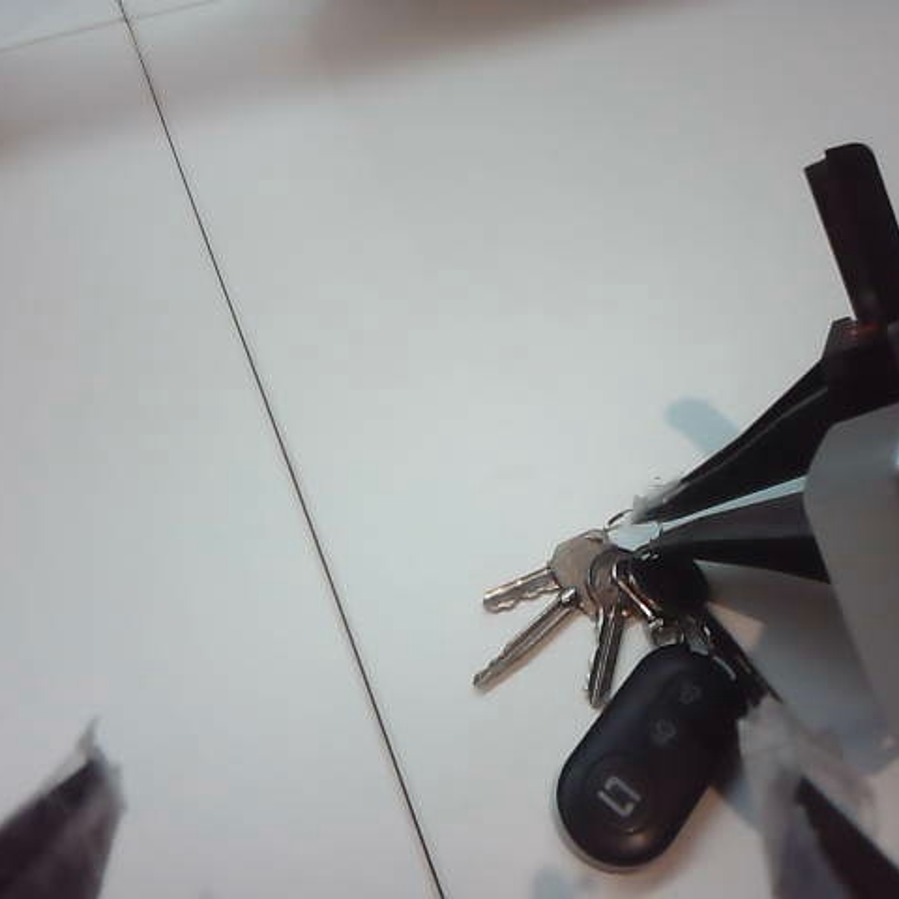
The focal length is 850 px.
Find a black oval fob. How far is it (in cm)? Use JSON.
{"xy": [658, 744], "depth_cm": 24.0}
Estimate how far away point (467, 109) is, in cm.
45.0
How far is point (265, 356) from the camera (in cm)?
35.2
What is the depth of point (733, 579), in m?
0.286
